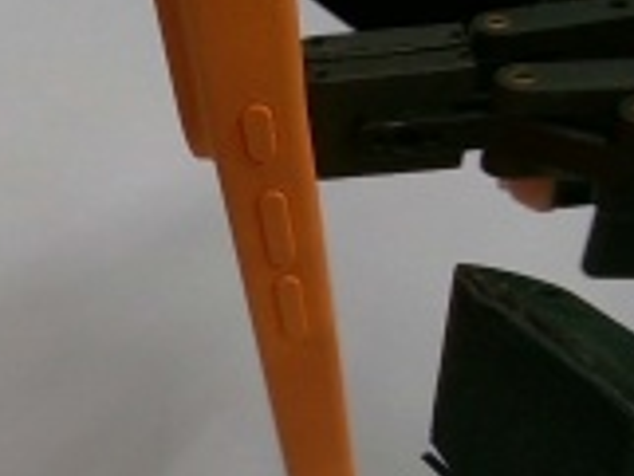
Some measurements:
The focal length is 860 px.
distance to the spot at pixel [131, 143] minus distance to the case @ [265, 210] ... 26.6cm.
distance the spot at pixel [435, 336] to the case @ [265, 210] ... 28.2cm.
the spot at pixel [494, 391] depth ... 9.9cm.
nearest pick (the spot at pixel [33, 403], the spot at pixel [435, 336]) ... The spot at pixel [33, 403].
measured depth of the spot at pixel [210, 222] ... 36.0cm.
